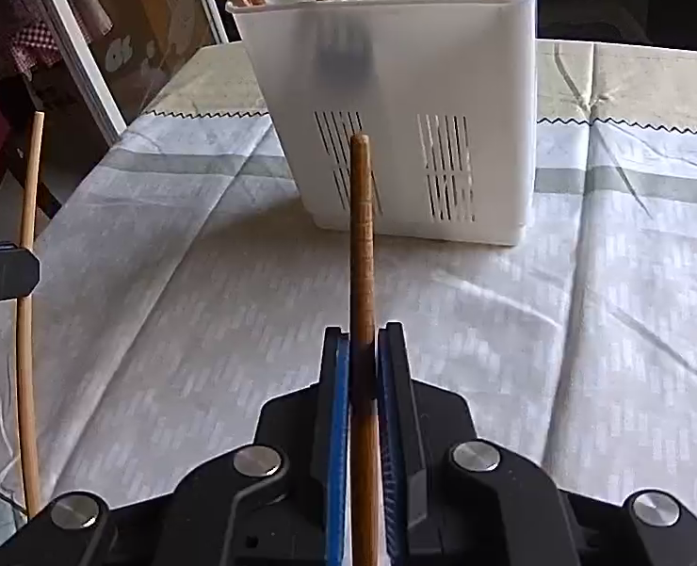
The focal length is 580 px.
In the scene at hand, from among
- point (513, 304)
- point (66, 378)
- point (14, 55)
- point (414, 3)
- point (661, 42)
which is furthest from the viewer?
point (661, 42)

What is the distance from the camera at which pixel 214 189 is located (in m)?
0.407

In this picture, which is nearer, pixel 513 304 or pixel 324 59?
pixel 324 59

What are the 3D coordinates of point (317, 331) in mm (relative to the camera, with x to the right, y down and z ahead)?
(-16, 27, 314)

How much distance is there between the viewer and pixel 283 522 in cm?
7.2

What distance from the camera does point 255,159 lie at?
417 mm

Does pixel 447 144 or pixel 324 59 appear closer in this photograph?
pixel 324 59

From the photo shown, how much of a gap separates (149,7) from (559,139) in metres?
1.129

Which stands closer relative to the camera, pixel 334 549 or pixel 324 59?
pixel 334 549

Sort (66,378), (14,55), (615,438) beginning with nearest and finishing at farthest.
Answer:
(615,438) < (66,378) < (14,55)

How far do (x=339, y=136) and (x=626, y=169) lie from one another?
189 millimetres

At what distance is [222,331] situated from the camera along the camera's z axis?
327 mm

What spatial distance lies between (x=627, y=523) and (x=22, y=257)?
20.5 centimetres

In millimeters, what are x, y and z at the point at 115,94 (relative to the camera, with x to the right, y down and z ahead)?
(-442, -344, 990)

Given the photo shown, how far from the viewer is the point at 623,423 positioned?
0.799 feet

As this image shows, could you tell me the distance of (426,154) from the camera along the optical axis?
0.918 ft

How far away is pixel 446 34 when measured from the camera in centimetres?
21.8

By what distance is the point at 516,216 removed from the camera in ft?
0.980

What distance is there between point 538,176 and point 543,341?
122 mm

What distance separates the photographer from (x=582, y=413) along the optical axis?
0.825 feet

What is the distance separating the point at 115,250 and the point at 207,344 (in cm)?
12.0

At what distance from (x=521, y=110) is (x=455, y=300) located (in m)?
0.109

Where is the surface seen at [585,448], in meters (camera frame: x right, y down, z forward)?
(0.106, 0.078, 0.241)
